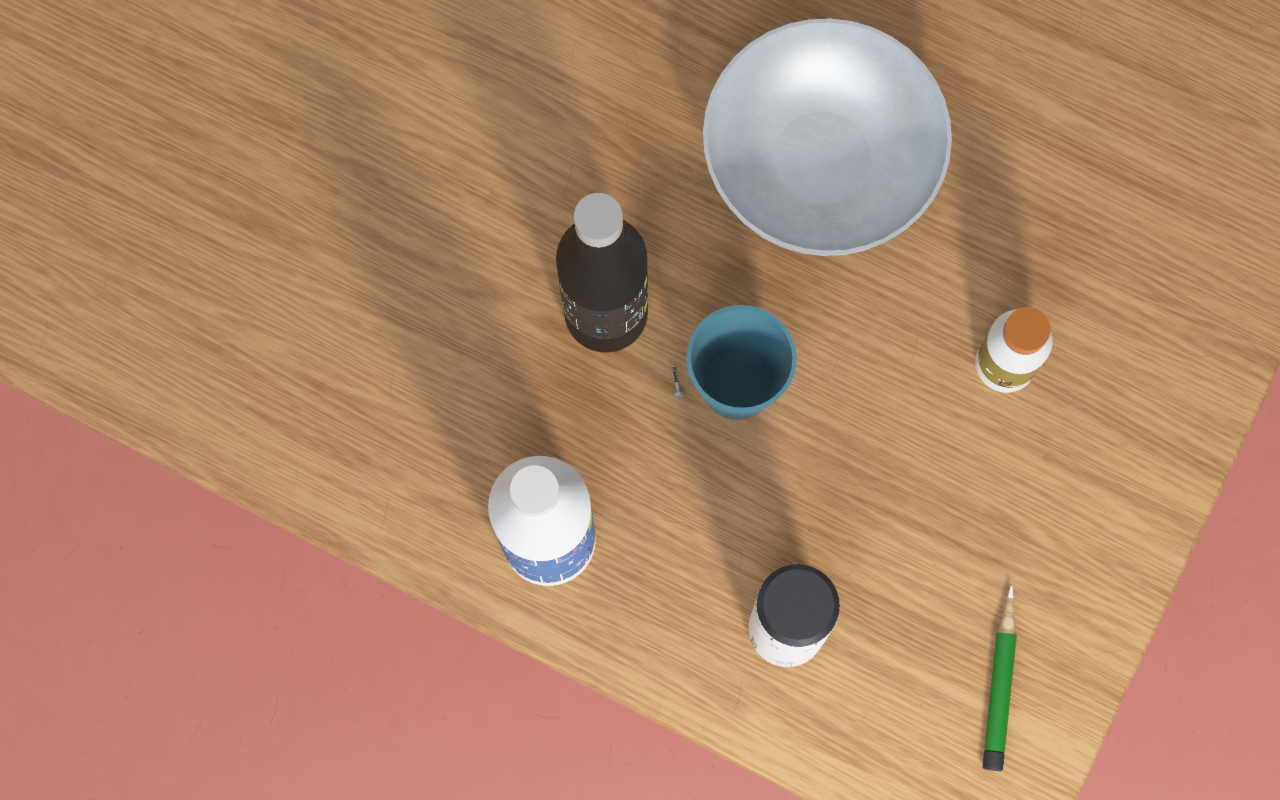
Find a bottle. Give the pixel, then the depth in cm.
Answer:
(603,276), 144.6 cm

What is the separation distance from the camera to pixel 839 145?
1.634 meters

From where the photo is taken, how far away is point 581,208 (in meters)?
1.388

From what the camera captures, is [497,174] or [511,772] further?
[511,772]

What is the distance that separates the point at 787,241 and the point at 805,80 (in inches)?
5.11

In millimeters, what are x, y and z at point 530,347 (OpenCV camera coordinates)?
(-78, -37, 1607)

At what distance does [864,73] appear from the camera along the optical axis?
1630mm

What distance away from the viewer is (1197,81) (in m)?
1.647

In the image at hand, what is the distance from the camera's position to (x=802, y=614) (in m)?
1.430

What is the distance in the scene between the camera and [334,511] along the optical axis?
62.28 inches

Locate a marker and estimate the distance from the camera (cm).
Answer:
(1000, 689), 153.8 cm

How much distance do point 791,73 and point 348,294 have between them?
0.358 metres

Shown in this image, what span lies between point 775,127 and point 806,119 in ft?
0.077

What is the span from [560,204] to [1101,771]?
2.951ft

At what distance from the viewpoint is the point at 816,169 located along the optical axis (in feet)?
5.348

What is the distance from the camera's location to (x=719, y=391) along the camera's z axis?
62.79 inches

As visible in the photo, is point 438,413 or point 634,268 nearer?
point 634,268

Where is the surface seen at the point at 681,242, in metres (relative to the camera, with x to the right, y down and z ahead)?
(0.030, -0.113, 1.623)

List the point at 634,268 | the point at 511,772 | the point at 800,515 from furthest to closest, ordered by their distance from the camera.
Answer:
the point at 511,772 > the point at 800,515 > the point at 634,268
